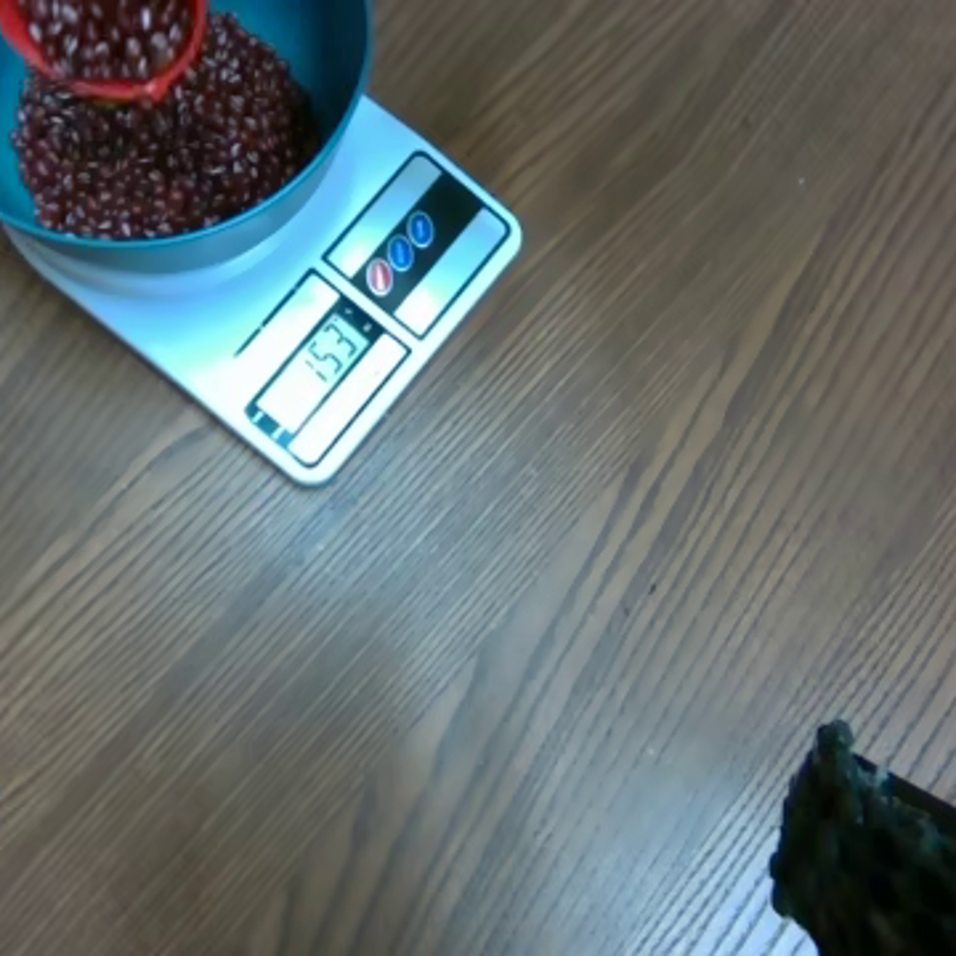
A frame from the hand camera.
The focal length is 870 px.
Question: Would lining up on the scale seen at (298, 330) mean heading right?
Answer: No.

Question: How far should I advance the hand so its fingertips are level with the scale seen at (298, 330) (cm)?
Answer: Roughly 28 centimeters.

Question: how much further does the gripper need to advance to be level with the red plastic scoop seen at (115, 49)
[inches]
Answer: Roughly 9 inches.

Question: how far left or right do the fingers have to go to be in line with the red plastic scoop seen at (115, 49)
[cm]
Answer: Left by 8 centimeters.

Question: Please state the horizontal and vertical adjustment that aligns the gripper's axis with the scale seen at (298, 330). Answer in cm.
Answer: Left by 4 centimeters, then down by 3 centimeters.

